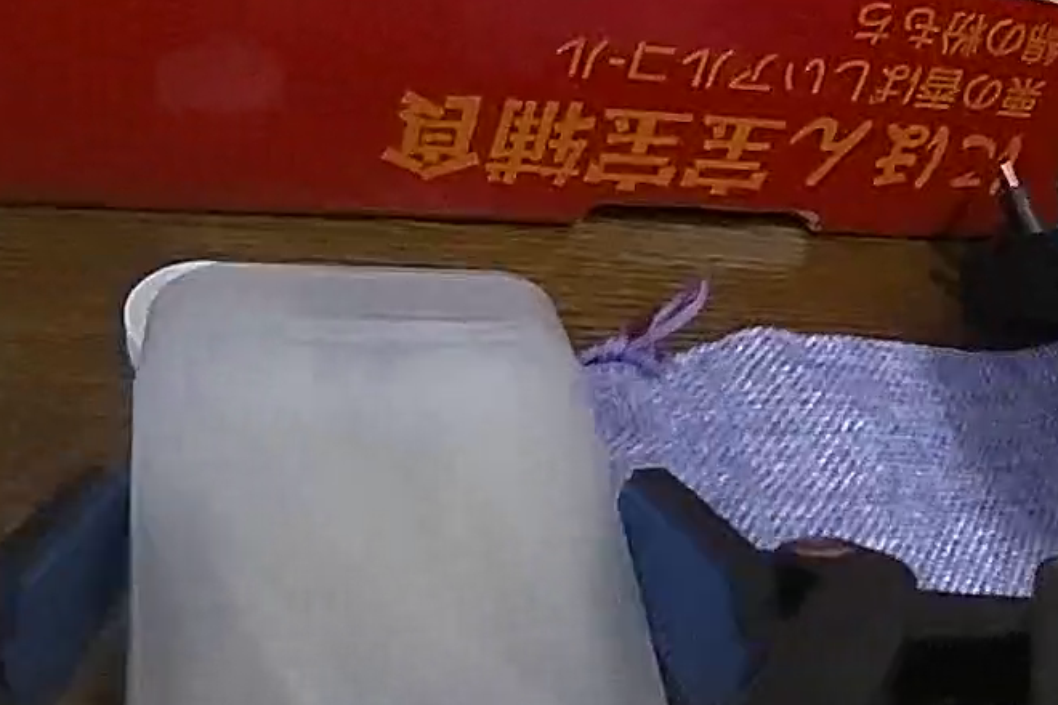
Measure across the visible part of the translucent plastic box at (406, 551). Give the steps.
Actual size: about 5.5 cm
Endpoints: (130, 549), (628, 553)
Apparent size = sqrt((628 - 130)^2 + (553 - 549)^2) = 498 px
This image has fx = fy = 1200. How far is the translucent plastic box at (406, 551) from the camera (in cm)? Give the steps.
Distance = focal length * actual size / apparent size = 1200 * 5.5 / 498 = 13.3 cm
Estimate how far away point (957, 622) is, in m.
0.087
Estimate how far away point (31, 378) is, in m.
0.203
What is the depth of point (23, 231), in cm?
23.5
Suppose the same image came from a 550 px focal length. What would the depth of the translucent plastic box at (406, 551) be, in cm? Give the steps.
Distance = focal length * actual size / apparent size = 550 * 5.5 / 498 = 6.1 cm
